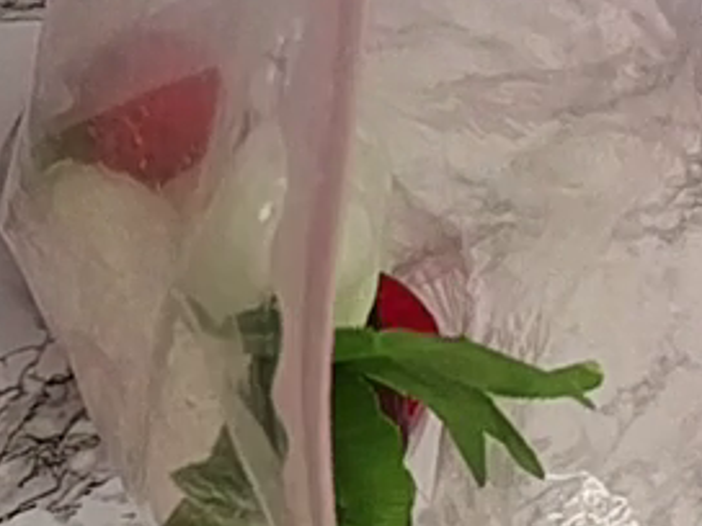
Q: How far off is the spot at (19, 367) from whoever took this picture, in inches?
A: 12.5 inches
Q: distance camera the spot at (68, 524)
(in inches)
A: 12.2 inches
Q: Say how far the spot at (24, 421) is from the spot at (109, 511). (in inches)
A: 1.9 inches
